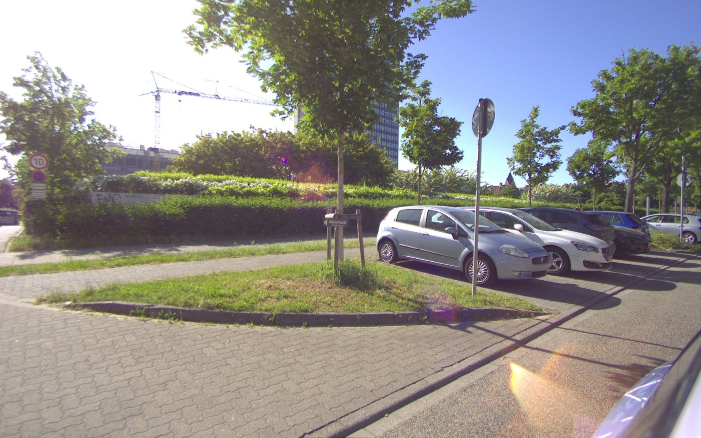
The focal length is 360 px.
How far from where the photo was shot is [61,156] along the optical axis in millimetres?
16482

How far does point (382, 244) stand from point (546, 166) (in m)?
15.2

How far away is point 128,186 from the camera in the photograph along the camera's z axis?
15361 mm

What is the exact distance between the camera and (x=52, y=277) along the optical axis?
6078mm

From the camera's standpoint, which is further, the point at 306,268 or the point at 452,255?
the point at 452,255

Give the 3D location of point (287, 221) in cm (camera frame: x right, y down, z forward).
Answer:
(-234, 26, 1456)

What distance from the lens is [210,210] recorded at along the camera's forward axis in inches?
492

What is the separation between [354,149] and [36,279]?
2741cm

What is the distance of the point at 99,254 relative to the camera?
8.66 meters

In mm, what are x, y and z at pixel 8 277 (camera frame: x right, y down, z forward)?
(-5577, 1002, 5990)

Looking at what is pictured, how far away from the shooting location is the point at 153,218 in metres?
11.4

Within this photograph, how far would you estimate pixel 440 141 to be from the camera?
12596mm

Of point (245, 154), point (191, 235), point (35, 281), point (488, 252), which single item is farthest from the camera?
point (245, 154)

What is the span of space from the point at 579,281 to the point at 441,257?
9.60ft

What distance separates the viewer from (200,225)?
12.3 meters

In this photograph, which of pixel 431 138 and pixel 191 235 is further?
pixel 431 138

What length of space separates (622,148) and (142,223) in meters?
20.6

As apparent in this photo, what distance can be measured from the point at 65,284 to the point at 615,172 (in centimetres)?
3195

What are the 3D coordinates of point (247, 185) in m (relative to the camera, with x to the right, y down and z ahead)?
(-5.01, -1.44, 18.53)

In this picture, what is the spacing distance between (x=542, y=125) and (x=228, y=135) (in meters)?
22.8

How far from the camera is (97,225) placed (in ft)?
34.0

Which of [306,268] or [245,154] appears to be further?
[245,154]

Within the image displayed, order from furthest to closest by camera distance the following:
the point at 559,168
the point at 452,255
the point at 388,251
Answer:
the point at 559,168, the point at 388,251, the point at 452,255
